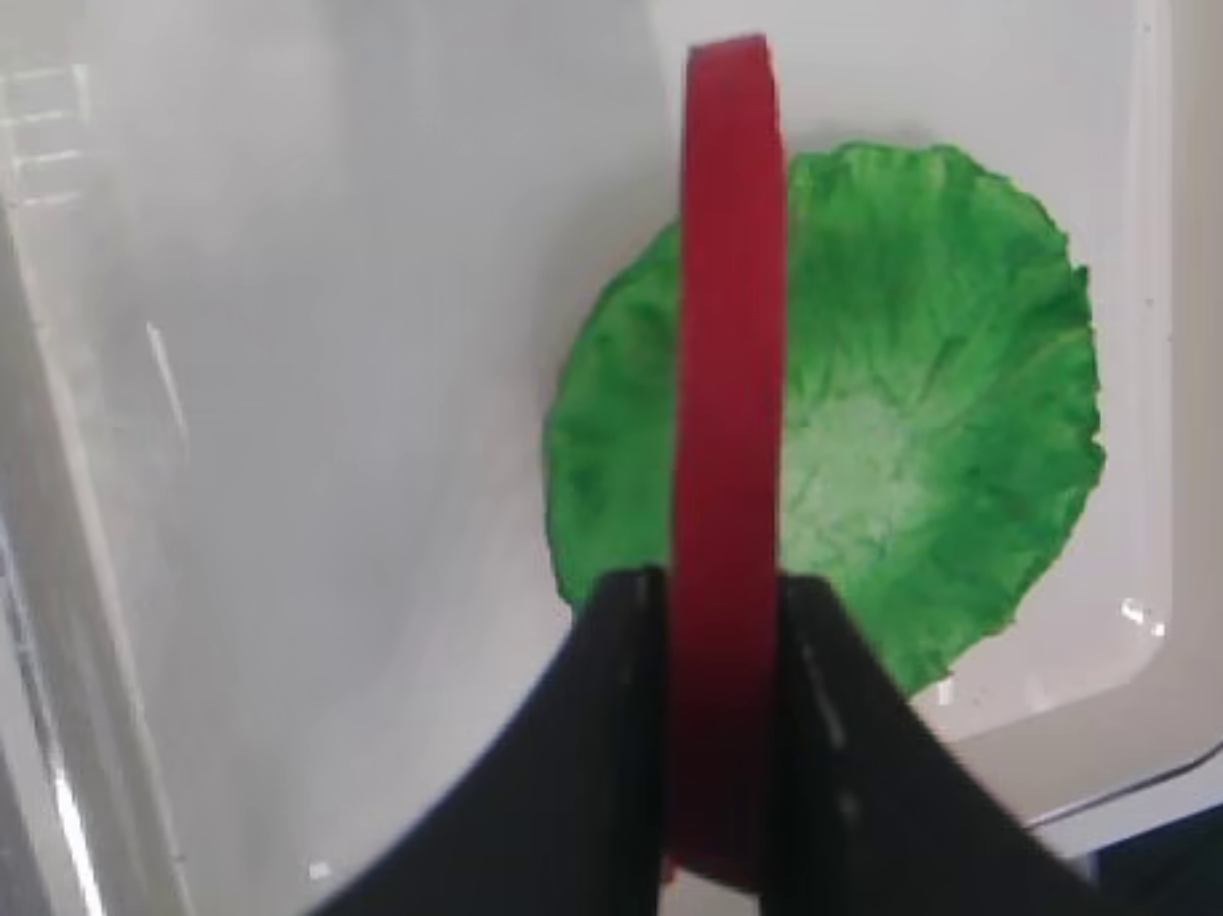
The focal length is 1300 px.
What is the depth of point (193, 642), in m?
0.241
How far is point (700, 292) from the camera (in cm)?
10.2
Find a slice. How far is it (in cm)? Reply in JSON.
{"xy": [730, 335], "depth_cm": 10.0}
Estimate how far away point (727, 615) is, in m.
0.098
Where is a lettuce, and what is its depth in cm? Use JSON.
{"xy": [914, 412], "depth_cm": 26.2}
